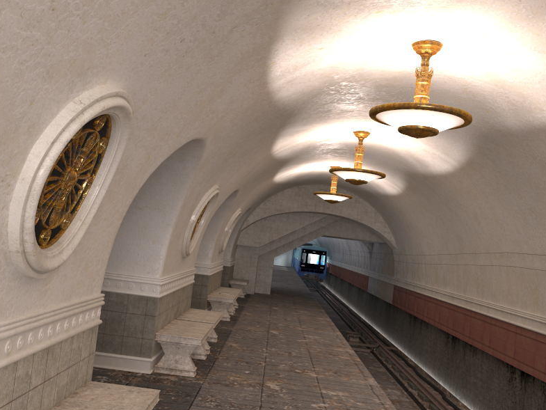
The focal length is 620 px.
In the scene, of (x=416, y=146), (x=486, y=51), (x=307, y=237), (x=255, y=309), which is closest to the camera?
(x=486, y=51)

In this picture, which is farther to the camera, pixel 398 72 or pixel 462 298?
pixel 462 298

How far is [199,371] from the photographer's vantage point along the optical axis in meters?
8.37

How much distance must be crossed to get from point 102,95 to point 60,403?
237 centimetres

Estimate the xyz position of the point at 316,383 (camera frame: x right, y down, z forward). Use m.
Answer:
(0.59, 2.46, 8.49)

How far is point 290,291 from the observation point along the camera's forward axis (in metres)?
25.8

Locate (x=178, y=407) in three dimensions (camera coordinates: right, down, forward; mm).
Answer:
(-1001, 2139, 6498)

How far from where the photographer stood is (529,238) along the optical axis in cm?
964

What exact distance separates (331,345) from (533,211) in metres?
4.84

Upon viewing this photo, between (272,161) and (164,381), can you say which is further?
(272,161)

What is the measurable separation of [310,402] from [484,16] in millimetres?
4691

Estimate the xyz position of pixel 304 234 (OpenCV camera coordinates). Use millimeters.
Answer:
(1118, 1048, 22150)

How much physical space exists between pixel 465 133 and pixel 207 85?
511 cm

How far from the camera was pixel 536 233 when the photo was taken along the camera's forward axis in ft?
30.6

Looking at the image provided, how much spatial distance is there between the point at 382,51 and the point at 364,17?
44.7 inches

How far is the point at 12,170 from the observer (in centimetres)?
297

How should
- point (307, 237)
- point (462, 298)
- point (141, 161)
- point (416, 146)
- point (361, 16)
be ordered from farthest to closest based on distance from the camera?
1. point (307, 237)
2. point (462, 298)
3. point (416, 146)
4. point (361, 16)
5. point (141, 161)

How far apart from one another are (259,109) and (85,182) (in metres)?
3.69

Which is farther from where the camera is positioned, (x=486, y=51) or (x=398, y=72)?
(x=398, y=72)

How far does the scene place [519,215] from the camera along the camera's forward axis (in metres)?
9.66

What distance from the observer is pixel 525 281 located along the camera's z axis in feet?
33.2

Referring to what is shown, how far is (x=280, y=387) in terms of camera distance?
26.3 feet

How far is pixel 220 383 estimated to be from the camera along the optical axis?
25.6 ft
